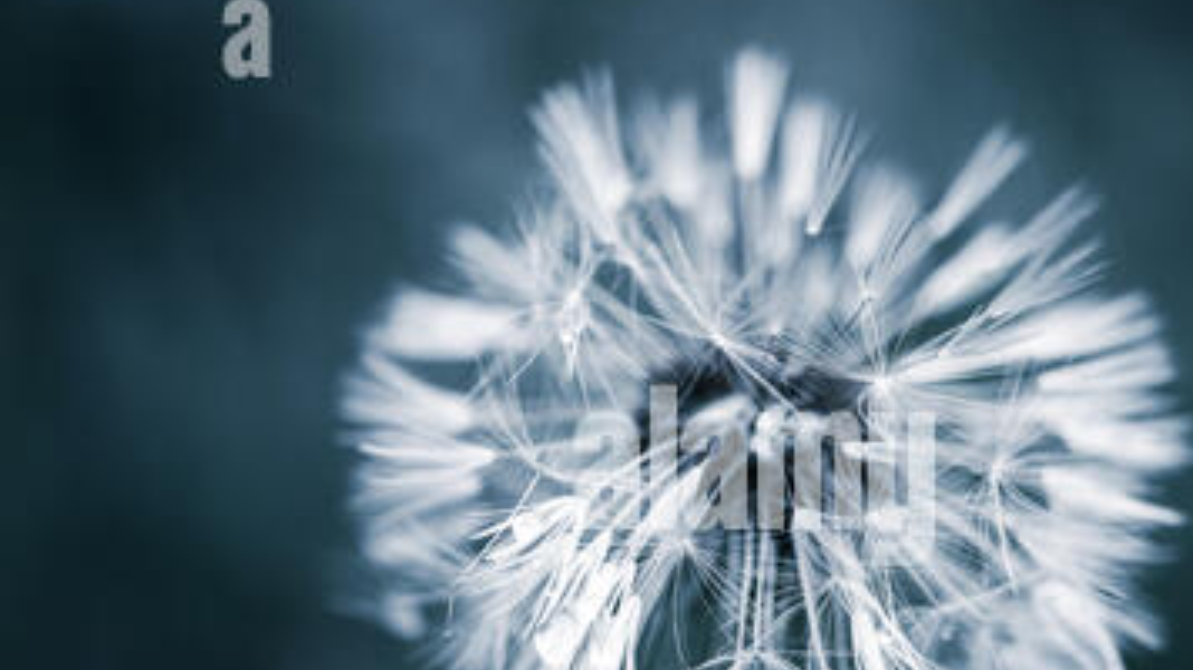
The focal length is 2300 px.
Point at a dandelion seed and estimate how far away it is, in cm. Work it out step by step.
Position in the image: (765, 467)
Opposite edges: (350, 386), (1174, 520)
Size in pixels = √((1174 − 350)² + (520 − 386)²) = 835 px
Real size ≈ 3.9 cm
Distance = focal length × real size ÷ size in pixels = 2300 × 3.9 ÷ 835 = 10.7 cm
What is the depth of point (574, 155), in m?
0.11
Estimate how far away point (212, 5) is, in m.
0.14
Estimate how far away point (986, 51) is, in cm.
15.0
